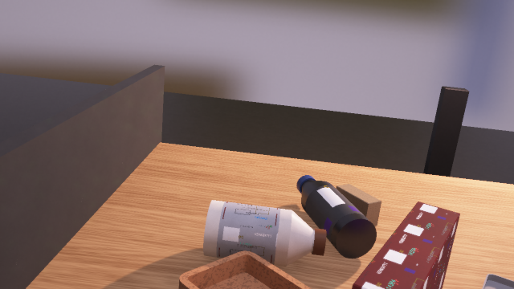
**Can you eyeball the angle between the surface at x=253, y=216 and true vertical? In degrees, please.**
64

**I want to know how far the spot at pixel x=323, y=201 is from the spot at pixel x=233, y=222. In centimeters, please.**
15

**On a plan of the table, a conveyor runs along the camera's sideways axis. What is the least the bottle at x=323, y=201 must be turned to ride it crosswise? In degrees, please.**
17

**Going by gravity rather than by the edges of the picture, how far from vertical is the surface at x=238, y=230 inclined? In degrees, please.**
29

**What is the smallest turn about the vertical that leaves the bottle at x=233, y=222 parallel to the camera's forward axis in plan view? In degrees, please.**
87

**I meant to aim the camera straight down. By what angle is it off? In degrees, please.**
73

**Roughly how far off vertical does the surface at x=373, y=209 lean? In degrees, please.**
0

